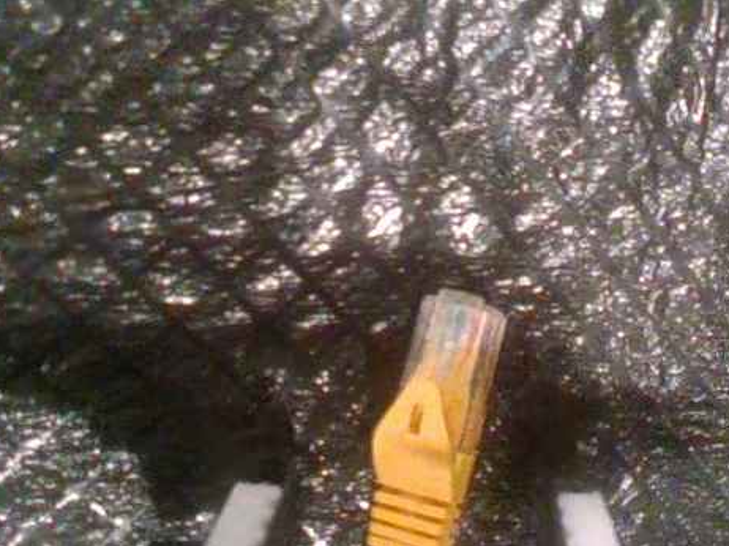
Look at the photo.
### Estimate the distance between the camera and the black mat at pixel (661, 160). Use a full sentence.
Relative to the camera, the black mat at pixel (661, 160) sits at a depth of 140 mm.

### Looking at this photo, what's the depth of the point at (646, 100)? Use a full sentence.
The point at (646, 100) lies at roughly 138 mm from the camera.

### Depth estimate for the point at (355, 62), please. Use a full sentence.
From the look of it, the point at (355, 62) is 130 mm from the camera.

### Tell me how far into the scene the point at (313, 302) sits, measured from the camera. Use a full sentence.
The point at (313, 302) sits 136 mm from the camera.

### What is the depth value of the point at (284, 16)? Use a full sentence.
The point at (284, 16) appears at a camera distance of 127 mm.

